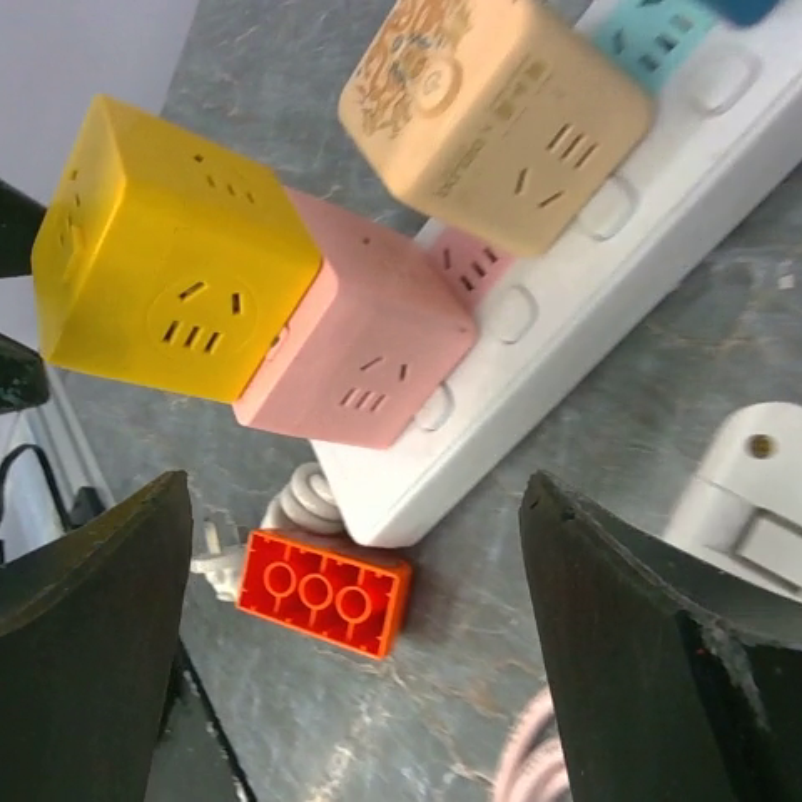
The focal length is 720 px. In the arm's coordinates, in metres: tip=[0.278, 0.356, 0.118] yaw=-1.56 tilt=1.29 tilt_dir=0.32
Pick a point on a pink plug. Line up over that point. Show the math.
Pink plug: pixel (380, 333)
Where the gripper would land: (621, 521)
Offset right in the image ≈ -0.034 m
Offset up in the image ≈ 0.054 m
Image right, in the arm's axes = (cos(yaw), sin(yaw)) = (cos(-1.56), sin(-1.56)) = (0.011, -1.000)
Image up, in the arm's axes = (-sin(yaw), cos(yaw)) = (1.000, 0.011)
Move = offset right × image right + offset up × image up = -0.034 × (0.011, -1.000) + 0.054 × (1.000, 0.011) = (0.054, 0.035) m
Goal = tip + move = (0.278, 0.356) + (0.054, 0.035) = (0.332, 0.391) m
Distance to move = √(0.054² + 0.035²) = 0.064 m
Lined up before the move (within 0.02 m)? 0.064 ≥ 0.02, so no
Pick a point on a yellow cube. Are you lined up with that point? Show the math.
Yellow cube: pixel (177, 258)
Where the gripper would land: (621, 521)
Offset right in the image ≈ -0.044 m
Offset up in the image ≈ 0.061 m
Image right, in the arm's axes = (cos(yaw), sin(yaw)) = (cos(-1.56), sin(-1.56)) = (0.011, -1.000)
Image up, in the arm's axes = (-sin(yaw), cos(yaw)) = (1.000, 0.011)
Move = offset right × image right + offset up × image up = -0.044 × (0.011, -1.000) + 0.061 × (1.000, 0.011) = (0.061, 0.045) m
Goal = tip + move = (0.278, 0.356) + (0.061, 0.045) = (0.339, 0.401) m
Distance to move = √(0.061² + 0.045²) = 0.076 m
Lined up (within 0.02 m)? 0.076 ≥ 0.02, so no
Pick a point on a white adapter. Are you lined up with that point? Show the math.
White adapter: pixel (772, 79)
Where the gripper would land: (621, 521)
Offset right in the image ≈ 0.069 m
Offset up in the image ≈ 0.100 m
Image right, in the arm's axes = (cos(yaw), sin(yaw)) = (cos(-1.56), sin(-1.56)) = (0.011, -1.000)
Image up, in the arm's axes = (-sin(yaw), cos(yaw)) = (1.000, 0.011)
Move = offset right × image right + offset up × image up = 0.069 × (0.011, -1.000) + 0.100 × (1.000, 0.011) = (0.101, -0.068) m
Goal = tip + move = (0.278, 0.356) + (0.101, -0.068) = (0.379, 0.288) m
Distance to move = √(0.101² + (-0.068)²) = 0.122 m
Lined up (within 0.02 m)? 0.122 ≥ 0.02, so no
